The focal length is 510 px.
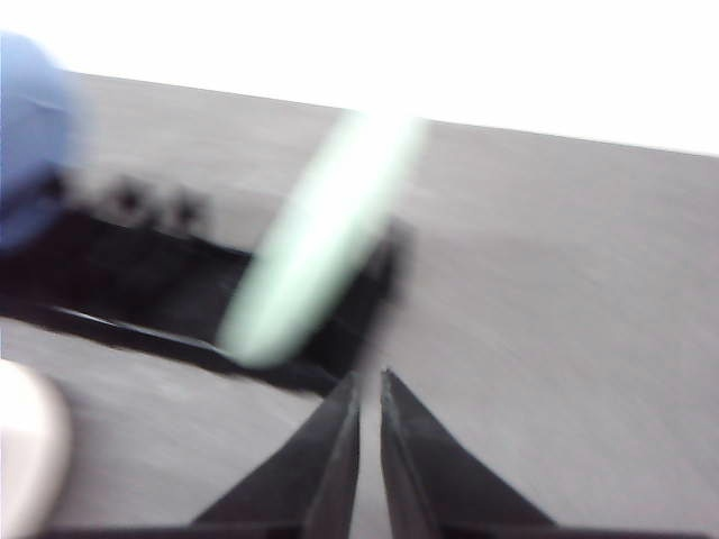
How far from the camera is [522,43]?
0.61 meters

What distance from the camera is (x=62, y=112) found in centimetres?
39.2

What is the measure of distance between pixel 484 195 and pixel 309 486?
1.619 feet

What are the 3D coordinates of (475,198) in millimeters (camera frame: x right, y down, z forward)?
(112, -74, 535)

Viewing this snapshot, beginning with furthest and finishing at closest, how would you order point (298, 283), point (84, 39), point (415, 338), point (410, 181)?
point (84, 39)
point (410, 181)
point (415, 338)
point (298, 283)

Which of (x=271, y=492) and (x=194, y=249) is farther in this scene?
(x=194, y=249)

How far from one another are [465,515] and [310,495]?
0.072 feet

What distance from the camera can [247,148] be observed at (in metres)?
0.61

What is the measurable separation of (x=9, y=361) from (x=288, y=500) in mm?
376

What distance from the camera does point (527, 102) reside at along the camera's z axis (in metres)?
0.65

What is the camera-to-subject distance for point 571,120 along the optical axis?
2.121 feet

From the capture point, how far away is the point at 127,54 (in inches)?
29.97

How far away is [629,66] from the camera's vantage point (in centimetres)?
59.2

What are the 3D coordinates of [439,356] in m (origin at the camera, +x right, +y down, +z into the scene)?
(0.051, 0.064, 0.370)

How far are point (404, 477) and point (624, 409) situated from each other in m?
0.31

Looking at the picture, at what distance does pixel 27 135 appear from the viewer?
0.37 meters

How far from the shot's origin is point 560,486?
297 millimetres

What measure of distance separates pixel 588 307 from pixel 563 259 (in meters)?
0.06

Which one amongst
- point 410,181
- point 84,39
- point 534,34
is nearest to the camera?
point 410,181

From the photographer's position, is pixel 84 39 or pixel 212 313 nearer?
pixel 212 313

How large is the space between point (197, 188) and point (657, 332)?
0.45 m

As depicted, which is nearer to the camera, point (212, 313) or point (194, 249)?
point (212, 313)

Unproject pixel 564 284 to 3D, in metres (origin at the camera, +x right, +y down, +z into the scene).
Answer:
(0.166, 0.014, 0.433)
